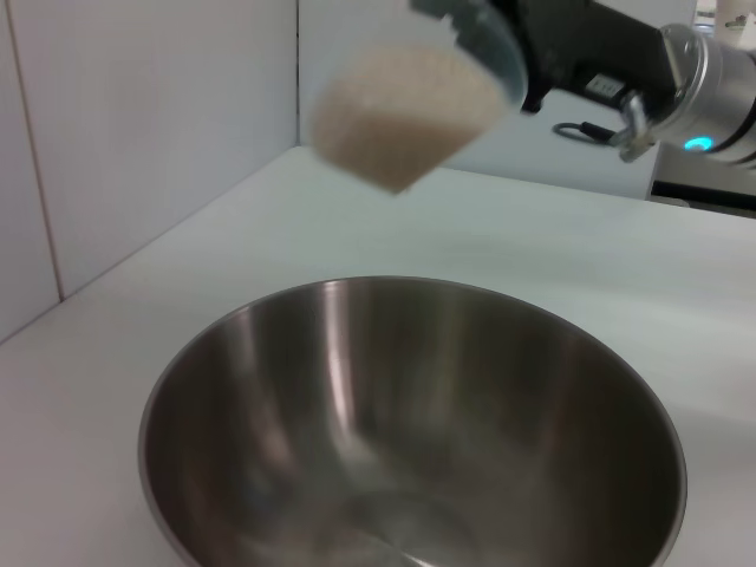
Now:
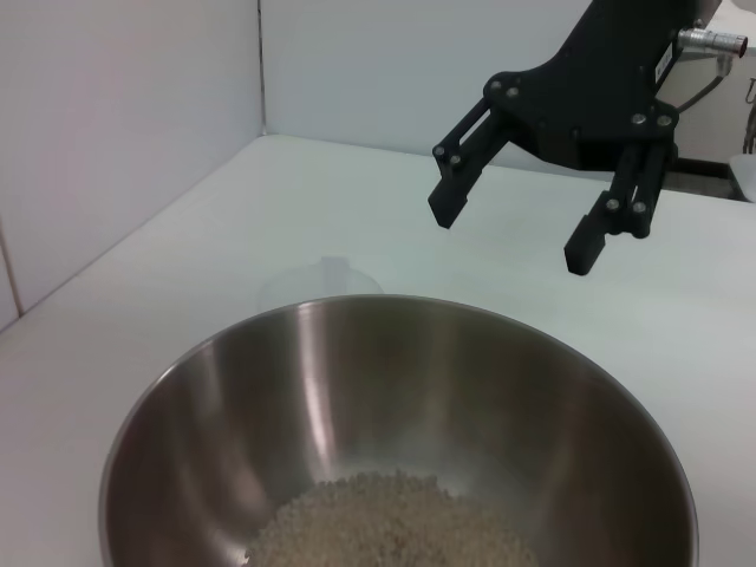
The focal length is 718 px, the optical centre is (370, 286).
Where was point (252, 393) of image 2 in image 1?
[281, 361]
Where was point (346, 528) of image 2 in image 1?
[365, 488]
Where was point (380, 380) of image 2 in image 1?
[399, 356]
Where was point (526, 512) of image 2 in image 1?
[532, 477]
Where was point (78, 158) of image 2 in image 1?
[122, 157]
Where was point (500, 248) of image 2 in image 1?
[513, 254]
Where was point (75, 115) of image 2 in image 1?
[120, 116]
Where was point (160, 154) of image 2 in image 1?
[194, 159]
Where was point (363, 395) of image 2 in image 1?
[382, 369]
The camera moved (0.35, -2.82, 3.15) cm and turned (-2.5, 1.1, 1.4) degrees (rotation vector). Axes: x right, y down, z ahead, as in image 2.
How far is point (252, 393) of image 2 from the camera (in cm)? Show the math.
In image 1: (281, 361)
Lens distortion: small
Without the rotation = (281, 361) rotated by (2.5, -1.1, -1.4) degrees = (269, 332)
Parallax in y = 332 - 393 = -61 px
Pixels from centre = 332 - 286 = 46 px
Depth = (focal length × move down - pixels from centre × move ahead) / parallax = (718 × (-2.82) - 46 × 3.15) / (-61) = (-2024.76 - 144.9) / (-61) = -2169.66 / (-61) = 35.6 cm
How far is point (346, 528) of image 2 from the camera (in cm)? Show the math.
In image 1: (365, 488)
Lens distortion: small
Without the rotation = (365, 488) rotated by (2.5, -1.1, -1.4) degrees = (356, 455)
Parallax in y = 455 - 528 = -73 px
Pixels from centre = 455 - 286 = 169 px
Depth = (focal length × move down - pixels from centre × move ahead) / parallax = (718 × (-2.82) - 169 × 3.15) / (-73) = (-2024.76 - 532.35) / (-73) = -2557.11 / (-73) = 35.0 cm
